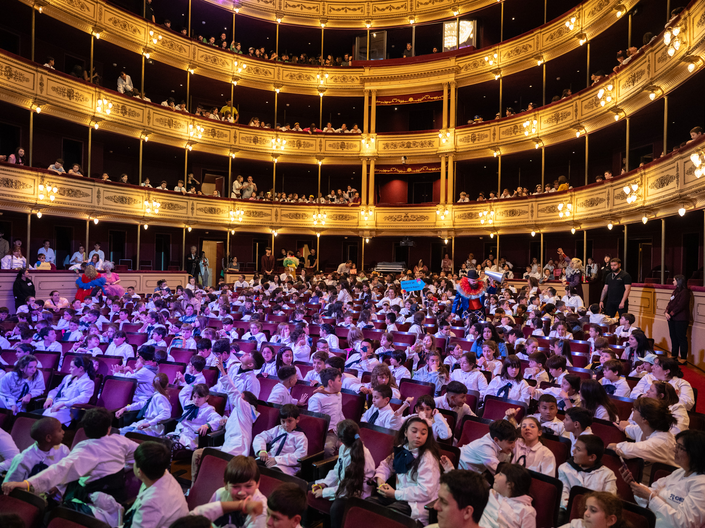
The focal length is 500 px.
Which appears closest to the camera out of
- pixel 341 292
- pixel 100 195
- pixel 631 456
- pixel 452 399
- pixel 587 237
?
pixel 631 456

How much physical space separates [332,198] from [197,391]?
18984 mm

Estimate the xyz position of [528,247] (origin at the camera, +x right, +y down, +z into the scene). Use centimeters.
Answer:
(769, -72, 2210)

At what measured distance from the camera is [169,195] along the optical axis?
19355mm

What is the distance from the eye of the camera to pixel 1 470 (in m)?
3.74

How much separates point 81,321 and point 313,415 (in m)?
7.08

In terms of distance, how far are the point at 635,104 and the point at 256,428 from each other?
44.2ft

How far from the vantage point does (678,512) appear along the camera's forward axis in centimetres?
319

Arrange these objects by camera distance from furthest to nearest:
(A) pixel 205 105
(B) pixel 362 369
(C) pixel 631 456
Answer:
(A) pixel 205 105
(B) pixel 362 369
(C) pixel 631 456

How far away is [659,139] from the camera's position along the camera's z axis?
16607 millimetres

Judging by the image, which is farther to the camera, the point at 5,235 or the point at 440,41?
the point at 440,41

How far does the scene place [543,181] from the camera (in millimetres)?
19386

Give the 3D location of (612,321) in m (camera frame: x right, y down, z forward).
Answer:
(5.44, 1.21, 10.65)

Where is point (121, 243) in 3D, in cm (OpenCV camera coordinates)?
(-937, -85, 1999)

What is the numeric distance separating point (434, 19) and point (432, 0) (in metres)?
0.87

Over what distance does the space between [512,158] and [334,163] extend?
25.5 ft

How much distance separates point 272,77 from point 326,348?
59.4 ft

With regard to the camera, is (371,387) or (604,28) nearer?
(371,387)

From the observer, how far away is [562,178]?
18.7 meters

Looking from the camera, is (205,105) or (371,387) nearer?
(371,387)

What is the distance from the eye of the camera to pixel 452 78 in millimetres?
21593

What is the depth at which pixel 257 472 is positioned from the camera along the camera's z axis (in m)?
3.13

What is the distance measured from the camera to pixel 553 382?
592 cm
